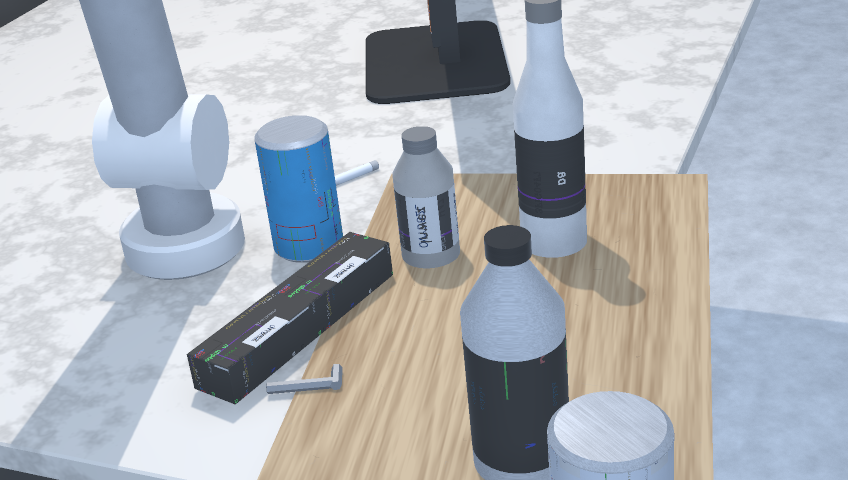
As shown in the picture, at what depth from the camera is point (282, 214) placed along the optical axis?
112.8 centimetres

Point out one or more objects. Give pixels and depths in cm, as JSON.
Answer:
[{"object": "bottle", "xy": [513, 359], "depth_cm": 80.3}, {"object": "box", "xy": [289, 317], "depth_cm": 100.7}]

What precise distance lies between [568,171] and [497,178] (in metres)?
0.188

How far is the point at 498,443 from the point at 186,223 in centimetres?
43.3

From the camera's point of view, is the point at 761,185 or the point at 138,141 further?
the point at 761,185

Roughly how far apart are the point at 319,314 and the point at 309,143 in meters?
0.159

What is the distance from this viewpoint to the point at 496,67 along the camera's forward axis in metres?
1.487

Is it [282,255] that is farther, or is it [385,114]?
[385,114]

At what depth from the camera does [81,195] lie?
131.7cm

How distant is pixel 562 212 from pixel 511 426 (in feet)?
1.013

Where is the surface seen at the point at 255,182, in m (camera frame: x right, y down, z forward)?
(-0.175, -0.060, 1.306)

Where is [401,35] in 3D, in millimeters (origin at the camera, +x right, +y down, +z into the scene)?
(-29, -262, 1608)

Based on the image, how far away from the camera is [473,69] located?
1488 mm

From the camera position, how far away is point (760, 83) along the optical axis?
3.370 meters

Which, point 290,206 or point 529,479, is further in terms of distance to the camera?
point 290,206

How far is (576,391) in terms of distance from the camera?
37.27 inches

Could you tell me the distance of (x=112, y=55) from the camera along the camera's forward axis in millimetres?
1049

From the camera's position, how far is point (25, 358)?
106.0cm
